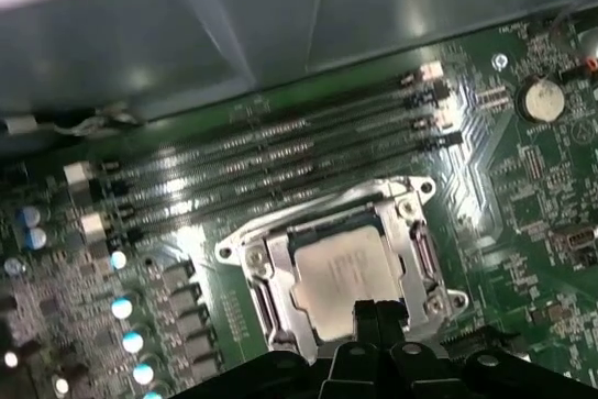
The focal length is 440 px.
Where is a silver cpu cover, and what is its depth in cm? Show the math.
Position in the image: (313, 257)
Edge pixels: (254, 301), (433, 249)
Apparent size = √((433 − 254)² + (301 − 249)²) = 186 px
Actual size ≈ 8.2 cm
Depth = focal length × actual size ÷ apparent size = 440 × 8.2 ÷ 186 = 19.4 cm
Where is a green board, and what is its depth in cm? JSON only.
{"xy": [523, 180], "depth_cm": 20.9}
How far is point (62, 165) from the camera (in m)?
0.181
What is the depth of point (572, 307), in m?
0.213
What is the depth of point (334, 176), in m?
0.195
